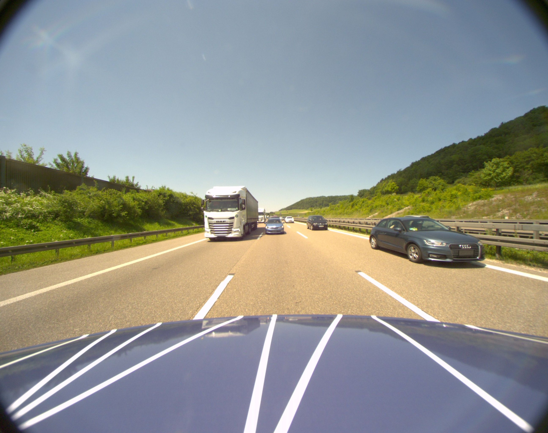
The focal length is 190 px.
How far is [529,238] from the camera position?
676 cm

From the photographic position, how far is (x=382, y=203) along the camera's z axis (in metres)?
62.5

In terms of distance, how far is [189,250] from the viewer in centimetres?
1025

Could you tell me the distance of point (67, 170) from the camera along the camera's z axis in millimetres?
17770

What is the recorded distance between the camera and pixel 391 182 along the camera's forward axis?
66.7m

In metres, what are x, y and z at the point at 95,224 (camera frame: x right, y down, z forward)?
(-12.88, 0.41, 13.77)

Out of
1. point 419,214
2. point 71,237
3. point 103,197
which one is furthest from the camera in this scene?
point 419,214

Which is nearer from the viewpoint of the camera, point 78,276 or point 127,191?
point 78,276

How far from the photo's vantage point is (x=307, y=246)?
10.8m

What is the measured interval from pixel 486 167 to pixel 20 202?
59.2 m

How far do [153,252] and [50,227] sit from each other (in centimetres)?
684

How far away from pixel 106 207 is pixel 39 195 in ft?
12.0

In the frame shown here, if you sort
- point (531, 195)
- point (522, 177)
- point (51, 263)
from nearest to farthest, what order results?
point (51, 263) < point (531, 195) < point (522, 177)

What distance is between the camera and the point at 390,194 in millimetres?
67041

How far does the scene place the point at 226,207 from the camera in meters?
14.9

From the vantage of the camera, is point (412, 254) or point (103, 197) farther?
point (103, 197)

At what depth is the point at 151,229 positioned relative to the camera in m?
18.8

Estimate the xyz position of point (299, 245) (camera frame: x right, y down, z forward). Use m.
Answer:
(1.42, 1.53, 10.93)

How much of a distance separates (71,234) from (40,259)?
498 cm

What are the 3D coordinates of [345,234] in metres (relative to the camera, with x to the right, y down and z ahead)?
(5.96, 1.33, 16.39)

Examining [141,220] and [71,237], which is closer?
[71,237]

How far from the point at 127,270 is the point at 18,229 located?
8628 millimetres

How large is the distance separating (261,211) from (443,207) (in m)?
38.6
